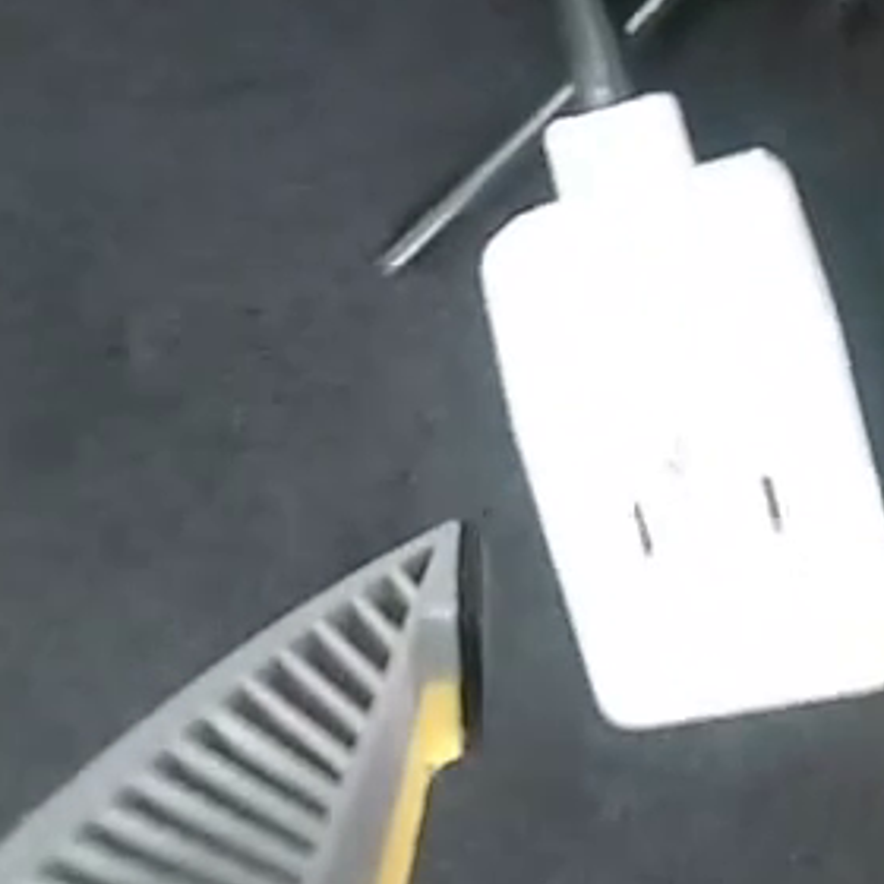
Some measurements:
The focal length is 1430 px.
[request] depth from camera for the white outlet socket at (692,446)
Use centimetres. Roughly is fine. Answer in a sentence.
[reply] Measured from the camera, the white outlet socket at (692,446) is 12cm away.
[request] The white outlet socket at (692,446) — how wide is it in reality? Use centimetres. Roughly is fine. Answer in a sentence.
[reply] In reality, the white outlet socket at (692,446) is 3cm wide.
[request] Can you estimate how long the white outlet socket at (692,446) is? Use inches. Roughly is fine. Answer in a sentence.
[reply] Measured along its longest side, the white outlet socket at (692,446) is about 2in.
